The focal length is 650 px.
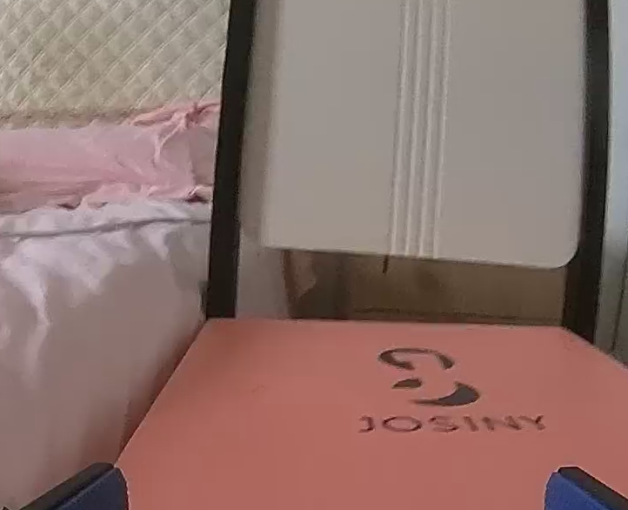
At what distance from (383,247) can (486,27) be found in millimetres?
218

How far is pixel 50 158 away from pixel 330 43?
2.007 ft

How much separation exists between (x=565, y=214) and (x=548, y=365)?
0.600 feet

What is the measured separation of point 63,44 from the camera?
1280 millimetres

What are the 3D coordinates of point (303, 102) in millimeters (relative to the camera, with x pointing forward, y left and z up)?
(547, 10, 131)

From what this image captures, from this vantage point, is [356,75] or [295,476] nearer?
[295,476]

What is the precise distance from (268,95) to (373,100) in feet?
0.294

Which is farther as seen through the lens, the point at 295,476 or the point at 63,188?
the point at 63,188

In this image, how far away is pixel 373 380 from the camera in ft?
1.209

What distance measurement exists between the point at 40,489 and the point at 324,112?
0.399 m

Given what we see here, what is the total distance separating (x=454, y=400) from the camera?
33.5 cm

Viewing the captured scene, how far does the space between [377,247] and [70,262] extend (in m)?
0.251

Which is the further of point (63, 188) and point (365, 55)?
point (63, 188)

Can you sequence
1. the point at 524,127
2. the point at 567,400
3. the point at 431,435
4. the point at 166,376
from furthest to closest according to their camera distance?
the point at 524,127 > the point at 166,376 > the point at 567,400 > the point at 431,435

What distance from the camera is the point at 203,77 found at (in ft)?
4.208

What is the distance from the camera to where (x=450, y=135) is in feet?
1.785

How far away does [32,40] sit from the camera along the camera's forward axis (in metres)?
1.281

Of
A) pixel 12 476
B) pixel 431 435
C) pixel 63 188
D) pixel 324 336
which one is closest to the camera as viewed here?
pixel 12 476

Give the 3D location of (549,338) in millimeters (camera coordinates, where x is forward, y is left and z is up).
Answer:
(491, -187, -65)

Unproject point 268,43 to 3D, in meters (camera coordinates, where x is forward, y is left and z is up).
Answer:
(0.546, 0.040, 0.184)

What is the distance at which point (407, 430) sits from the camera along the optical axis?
29.5 centimetres

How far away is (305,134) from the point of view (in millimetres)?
548

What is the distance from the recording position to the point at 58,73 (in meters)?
1.285
